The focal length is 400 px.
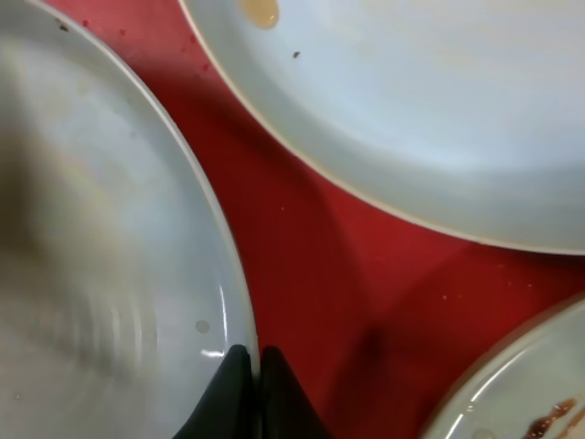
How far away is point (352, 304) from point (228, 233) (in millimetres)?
40

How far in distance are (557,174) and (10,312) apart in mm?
161

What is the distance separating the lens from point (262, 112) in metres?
0.10

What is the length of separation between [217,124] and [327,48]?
37mm

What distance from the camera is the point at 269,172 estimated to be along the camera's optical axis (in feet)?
0.37

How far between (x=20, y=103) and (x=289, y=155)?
8.0 centimetres

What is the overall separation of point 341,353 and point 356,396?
0.045ft

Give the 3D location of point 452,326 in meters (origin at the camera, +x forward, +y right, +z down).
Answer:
(0.111, 0.043, 0.029)

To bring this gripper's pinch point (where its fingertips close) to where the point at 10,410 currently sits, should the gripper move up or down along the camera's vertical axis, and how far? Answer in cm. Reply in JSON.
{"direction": "down", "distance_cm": 2.8}

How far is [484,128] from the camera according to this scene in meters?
0.10

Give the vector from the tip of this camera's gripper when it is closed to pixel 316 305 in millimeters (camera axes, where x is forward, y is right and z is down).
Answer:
(21, 16, -10)

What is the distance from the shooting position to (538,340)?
0.338ft

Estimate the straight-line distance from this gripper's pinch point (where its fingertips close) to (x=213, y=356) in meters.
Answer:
0.02

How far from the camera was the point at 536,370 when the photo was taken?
105 millimetres

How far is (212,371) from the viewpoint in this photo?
4.36 inches

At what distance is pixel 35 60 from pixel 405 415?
145 mm

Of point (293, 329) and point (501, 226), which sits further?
point (293, 329)

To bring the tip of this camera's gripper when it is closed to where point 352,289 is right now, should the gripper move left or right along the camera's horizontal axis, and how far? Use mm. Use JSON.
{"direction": "right", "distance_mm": 26}

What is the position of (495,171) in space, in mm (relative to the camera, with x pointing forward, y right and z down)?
(103, 50, -12)

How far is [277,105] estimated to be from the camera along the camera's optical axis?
100 mm

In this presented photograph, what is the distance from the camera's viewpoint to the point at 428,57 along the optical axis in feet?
0.33

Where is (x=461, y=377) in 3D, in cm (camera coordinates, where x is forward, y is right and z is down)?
(11.2, 4.6, 4.3)

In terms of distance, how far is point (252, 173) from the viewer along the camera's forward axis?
0.11m
